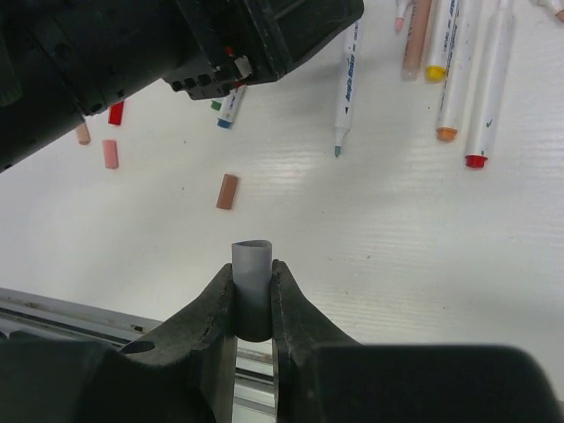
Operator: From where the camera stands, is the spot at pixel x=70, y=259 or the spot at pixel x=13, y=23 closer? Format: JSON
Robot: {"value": "spot at pixel x=13, y=23"}
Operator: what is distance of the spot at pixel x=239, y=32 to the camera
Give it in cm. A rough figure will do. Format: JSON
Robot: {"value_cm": 18}
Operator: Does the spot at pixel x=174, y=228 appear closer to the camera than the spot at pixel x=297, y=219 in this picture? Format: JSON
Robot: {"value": false}
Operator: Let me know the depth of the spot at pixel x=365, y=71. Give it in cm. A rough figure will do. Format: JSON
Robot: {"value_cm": 29}
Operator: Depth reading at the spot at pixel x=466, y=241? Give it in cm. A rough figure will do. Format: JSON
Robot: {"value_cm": 26}
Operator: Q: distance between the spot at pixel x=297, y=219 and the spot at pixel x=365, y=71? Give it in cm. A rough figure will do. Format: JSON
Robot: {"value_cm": 12}
